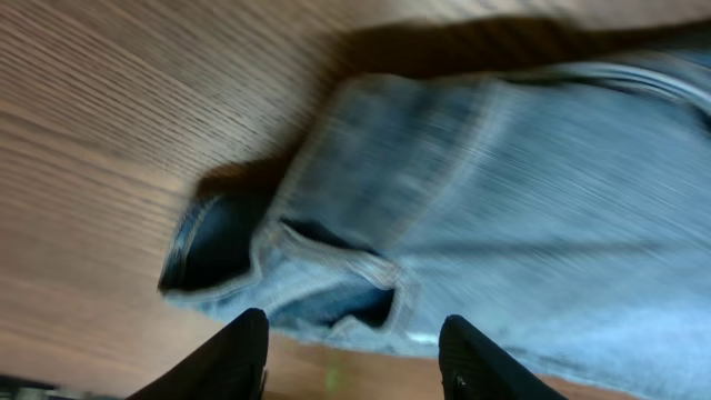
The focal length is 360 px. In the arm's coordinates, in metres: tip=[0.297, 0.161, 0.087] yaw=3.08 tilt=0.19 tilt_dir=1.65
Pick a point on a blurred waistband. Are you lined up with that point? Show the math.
Blurred waistband: at (332, 267)
Going straight down, the gripper lands at: (351, 218)
Offset right in the picture ≈ -0.007 m
Offset up in the picture ≈ -0.022 m
Picture right, in the arm's axes = (cos(yaw), sin(yaw)) = (cos(3.08), sin(3.08)) = (-0.998, 0.062)
Picture up, in the arm's axes = (-sin(yaw), cos(yaw)) = (-0.062, -0.998)
Move = offset right × picture right + offset up × picture up = -0.007 × (-0.998, 0.062) + (-0.022) × (-0.062, -0.998) = (0.008, 0.022) m
Goal = tip + move = (0.297, 0.161) + (0.008, 0.022) = (0.305, 0.183) m
Distance to move = √(0.008² + 0.022²) = 0.023 m
Lined up (within 0.02 m)? 0.023 ≥ 0.02, so no
